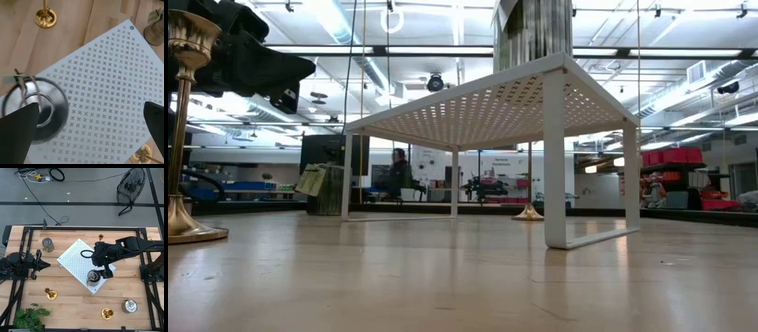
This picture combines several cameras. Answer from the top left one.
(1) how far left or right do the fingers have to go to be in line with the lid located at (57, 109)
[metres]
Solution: Left 0.036 metres.
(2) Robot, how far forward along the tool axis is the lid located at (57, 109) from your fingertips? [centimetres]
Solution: 5.8 centimetres.
